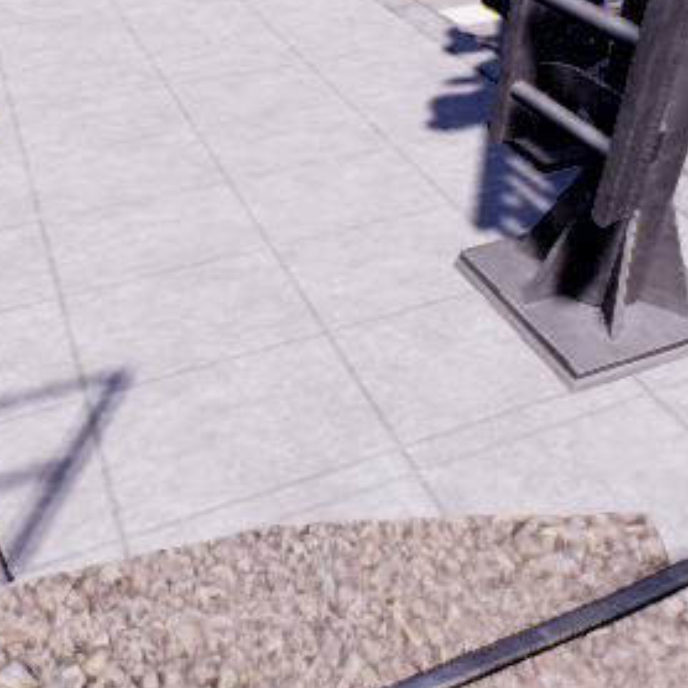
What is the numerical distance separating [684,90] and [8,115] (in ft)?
15.8

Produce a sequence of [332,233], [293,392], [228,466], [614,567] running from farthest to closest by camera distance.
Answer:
1. [332,233]
2. [293,392]
3. [228,466]
4. [614,567]

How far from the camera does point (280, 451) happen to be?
3577 mm

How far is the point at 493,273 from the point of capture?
4413 mm

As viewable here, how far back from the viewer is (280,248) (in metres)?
4.68

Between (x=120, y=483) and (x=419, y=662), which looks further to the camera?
(x=120, y=483)

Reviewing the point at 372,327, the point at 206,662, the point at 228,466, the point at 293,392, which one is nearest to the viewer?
the point at 206,662

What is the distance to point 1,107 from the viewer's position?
594 centimetres

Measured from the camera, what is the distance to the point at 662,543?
334cm

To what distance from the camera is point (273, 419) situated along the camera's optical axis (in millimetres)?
3711

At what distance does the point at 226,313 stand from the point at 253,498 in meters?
1.20

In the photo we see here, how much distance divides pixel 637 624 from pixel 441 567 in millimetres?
704

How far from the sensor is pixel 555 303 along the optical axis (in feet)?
13.9

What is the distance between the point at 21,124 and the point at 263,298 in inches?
112

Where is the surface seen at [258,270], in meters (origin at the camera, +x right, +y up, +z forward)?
(-0.51, 0.44, 4.52)

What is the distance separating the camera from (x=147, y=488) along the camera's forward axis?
3397 mm

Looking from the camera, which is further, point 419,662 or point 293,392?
point 293,392

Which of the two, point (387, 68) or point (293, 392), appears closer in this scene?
point (293, 392)

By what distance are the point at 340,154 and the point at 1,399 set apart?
9.56 feet

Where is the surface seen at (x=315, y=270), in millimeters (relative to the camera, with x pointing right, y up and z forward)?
(-179, 439, 4539)

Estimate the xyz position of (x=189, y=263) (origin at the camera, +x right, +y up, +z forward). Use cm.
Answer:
(-92, 49, 455)

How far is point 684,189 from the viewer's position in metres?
5.26

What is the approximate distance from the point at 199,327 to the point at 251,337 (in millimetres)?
289
